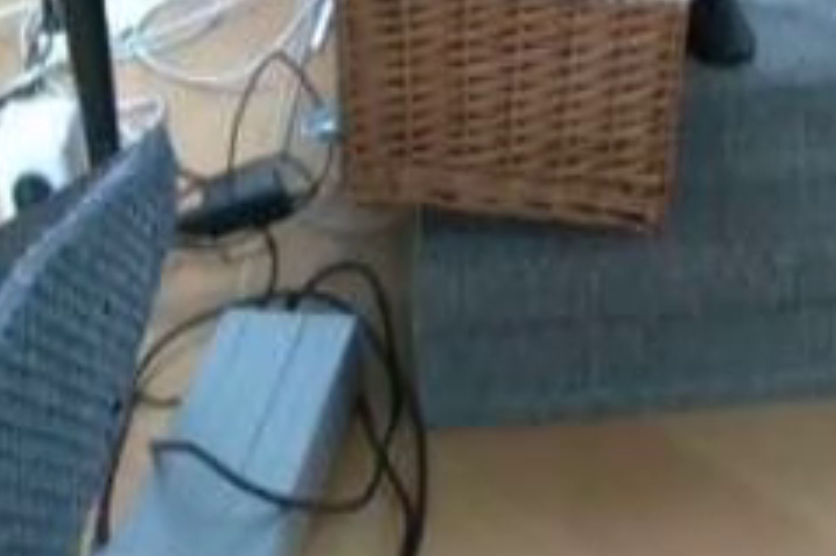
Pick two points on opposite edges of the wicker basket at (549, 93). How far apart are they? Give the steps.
Real size ≈ 28.7 cm
Edges: (339, 74), (677, 106)
Apparent size = √((677 - 339)² + (106 - 74)²) = 340 px
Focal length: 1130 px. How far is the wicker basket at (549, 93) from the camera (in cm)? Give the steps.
Distance = focal length × real size / apparent size = 1130 × 28.7 / 340 = 95.4 cm
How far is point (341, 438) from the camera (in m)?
1.00
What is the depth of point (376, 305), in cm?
114.2
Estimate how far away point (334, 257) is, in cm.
120.8
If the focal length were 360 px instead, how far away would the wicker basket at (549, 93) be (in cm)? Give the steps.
Distance = focal length × real size / apparent size = 360 × 28.7 / 340 = 30.4 cm
